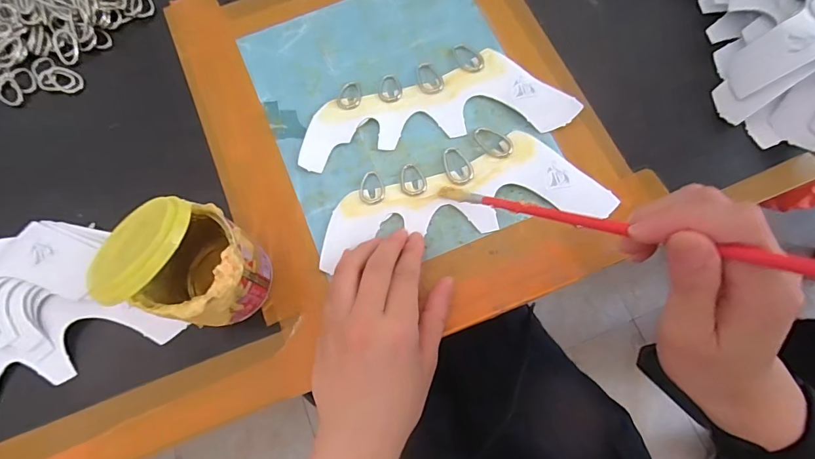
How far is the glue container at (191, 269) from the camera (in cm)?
25.7
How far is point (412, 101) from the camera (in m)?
0.334
